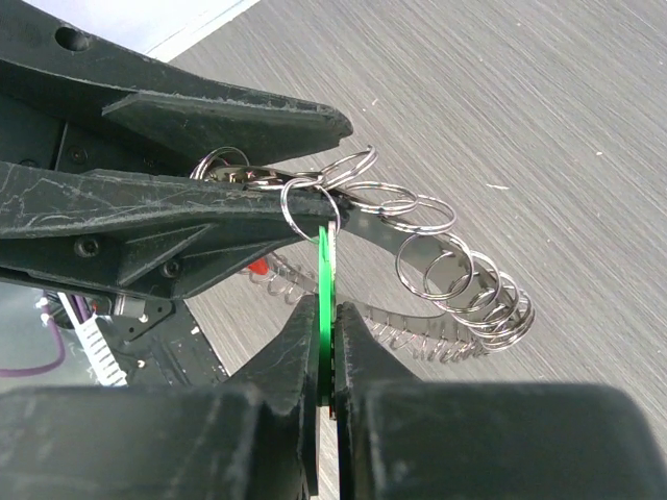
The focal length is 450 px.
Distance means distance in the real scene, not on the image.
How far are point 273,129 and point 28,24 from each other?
70 mm

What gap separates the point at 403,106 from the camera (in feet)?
1.87

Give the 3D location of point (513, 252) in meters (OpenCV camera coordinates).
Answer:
(0.199, 0.003, 0.497)

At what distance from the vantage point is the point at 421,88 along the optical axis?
0.57 metres

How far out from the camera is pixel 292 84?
60.2 centimetres

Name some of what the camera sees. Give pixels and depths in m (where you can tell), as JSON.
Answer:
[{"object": "green key", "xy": [324, 276], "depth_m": 0.116}, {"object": "keyring", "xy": [392, 198]}, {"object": "keys", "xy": [402, 335]}]

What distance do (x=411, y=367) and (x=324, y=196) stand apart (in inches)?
15.18

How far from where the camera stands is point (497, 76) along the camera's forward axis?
0.56 meters

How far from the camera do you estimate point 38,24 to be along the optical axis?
12.2 centimetres

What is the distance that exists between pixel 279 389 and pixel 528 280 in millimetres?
464

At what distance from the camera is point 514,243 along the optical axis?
499 millimetres

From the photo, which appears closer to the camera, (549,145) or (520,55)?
(549,145)

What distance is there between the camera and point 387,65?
59.0 centimetres

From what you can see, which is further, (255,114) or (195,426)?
(255,114)

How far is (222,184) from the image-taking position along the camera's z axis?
0.12 metres

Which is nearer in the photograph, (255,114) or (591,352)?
(255,114)

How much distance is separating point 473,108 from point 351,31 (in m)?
0.20

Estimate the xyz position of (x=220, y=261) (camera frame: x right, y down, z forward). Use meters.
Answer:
(-0.039, 0.004, 0.157)
